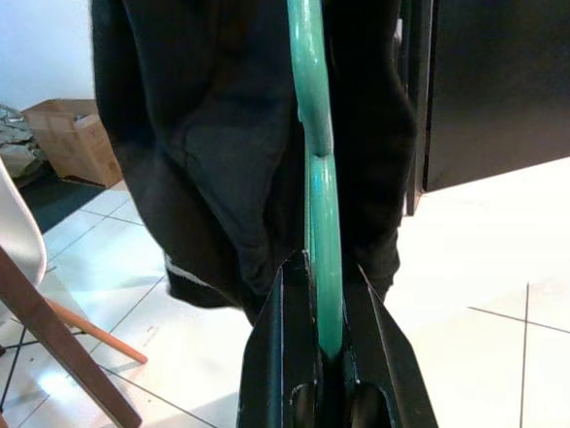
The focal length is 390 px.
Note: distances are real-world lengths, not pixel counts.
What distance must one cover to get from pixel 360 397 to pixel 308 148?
0.145 ft

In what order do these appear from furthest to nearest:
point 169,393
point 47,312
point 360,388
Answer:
point 169,393
point 47,312
point 360,388

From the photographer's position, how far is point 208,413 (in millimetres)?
941

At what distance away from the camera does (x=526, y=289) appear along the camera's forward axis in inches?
38.26

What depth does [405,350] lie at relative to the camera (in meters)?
0.070

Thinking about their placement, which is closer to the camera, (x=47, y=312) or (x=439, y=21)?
(x=47, y=312)

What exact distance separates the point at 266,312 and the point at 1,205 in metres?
0.932

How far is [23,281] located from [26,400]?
0.641 metres

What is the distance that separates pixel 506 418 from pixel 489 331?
0.195 meters

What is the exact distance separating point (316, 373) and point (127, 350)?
1.175 m

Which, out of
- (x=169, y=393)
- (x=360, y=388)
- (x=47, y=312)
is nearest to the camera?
(x=360, y=388)

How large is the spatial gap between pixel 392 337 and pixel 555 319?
1.051 meters

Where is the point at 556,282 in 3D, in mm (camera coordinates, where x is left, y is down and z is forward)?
(-678, 171, 967)

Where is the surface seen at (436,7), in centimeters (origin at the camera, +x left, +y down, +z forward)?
(-41.4, -56.5, 104.8)

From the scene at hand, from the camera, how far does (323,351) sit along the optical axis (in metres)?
0.070

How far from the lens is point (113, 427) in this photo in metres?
0.998

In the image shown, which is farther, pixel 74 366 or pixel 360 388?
pixel 74 366

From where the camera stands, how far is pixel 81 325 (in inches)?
40.30

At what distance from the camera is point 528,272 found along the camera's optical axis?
1009mm

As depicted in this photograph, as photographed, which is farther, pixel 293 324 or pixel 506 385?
pixel 506 385

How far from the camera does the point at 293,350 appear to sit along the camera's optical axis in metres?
0.067

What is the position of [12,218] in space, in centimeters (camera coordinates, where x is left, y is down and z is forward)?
(56.8, 1.0, 81.6)

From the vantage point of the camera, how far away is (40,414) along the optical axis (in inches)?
42.23
